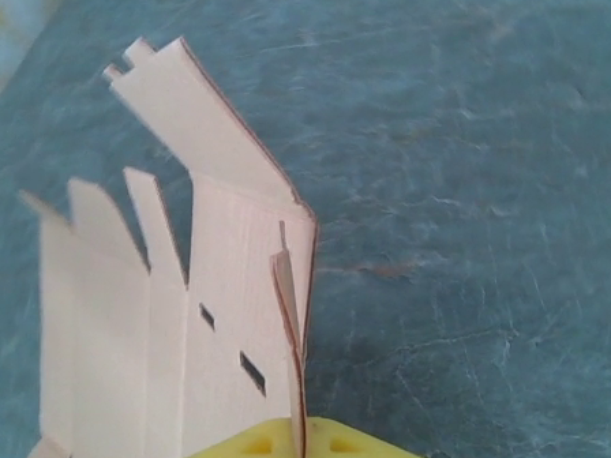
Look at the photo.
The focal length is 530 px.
> Depth to pixel <250, 451>, please. Give it in centimeters. Number only.
7.7
> Distance of the paper box at <177, 318> from the lens (centimeters)? Number only.
21.6
> Camera-to-pixel <506, 417> range (centimeters)? Number only.
23.8
> Which sits in front relative to the camera, pixel <539, 395> or pixel <2, 301>?
pixel <539, 395>
> So how far away from us is pixel <338, 363> in this picture (centimeters)? Number only.
28.4
> ok so pixel <604, 419> and pixel <310, 412>, which one is further away from the camera in this shot
pixel <310, 412>
> how far is the paper box at <177, 318> from pixel <310, 412> in real life
Give it in centimeters. Number only.
10.3
